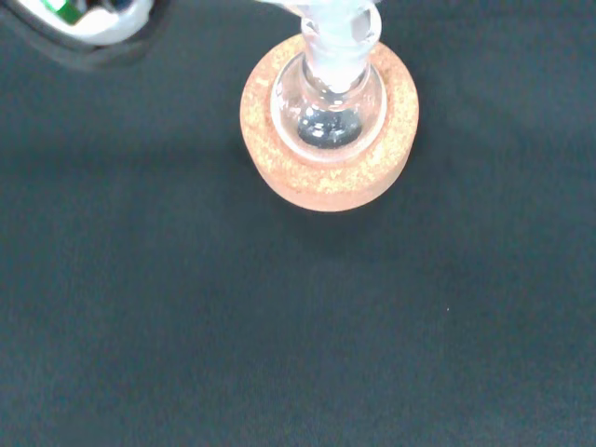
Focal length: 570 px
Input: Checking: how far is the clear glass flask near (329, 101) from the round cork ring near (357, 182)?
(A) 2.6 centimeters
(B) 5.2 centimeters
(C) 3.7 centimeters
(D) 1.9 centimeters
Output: C
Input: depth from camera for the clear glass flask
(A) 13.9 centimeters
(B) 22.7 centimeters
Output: B
